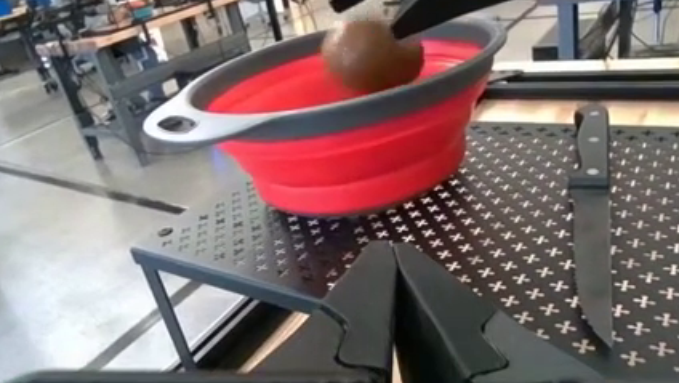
- camera to the round brown kiwi-like fruit at x=372, y=53 distance pls
- 29.4 centimetres.
- Tell me how far it is between the black-handled knife at x=591, y=213 and the round brown kiwi-like fruit at x=372, y=53.
- 14.4 centimetres.
- how far away is the surface at x=68, y=112 from the camera in this shot
- 494.9 centimetres.
- Camera distance of the black-handled knife at x=591, y=213?
- 25.6 centimetres.
